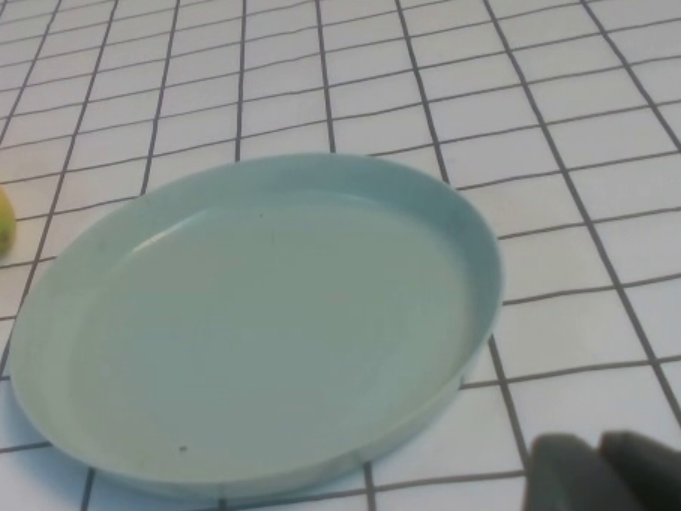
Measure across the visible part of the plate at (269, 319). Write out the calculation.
Actual span ≈ 17.9 cm
Opposite edges: (14, 389), (500, 268)
Span in pixels = √((500 - 14)² + (389 - 268)²) = 501 px
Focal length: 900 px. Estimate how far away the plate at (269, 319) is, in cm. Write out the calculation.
Distance from the camera = focal length × actual span / span in pixels = 900 × 17.9 / 501 = 32.2 cm
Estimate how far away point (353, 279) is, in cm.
35.2
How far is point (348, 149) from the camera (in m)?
0.432
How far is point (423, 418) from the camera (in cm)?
28.4
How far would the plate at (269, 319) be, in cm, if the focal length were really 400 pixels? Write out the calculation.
Distance from the camera = focal length × actual span / span in pixels = 400 × 17.9 / 501 = 14.3 cm
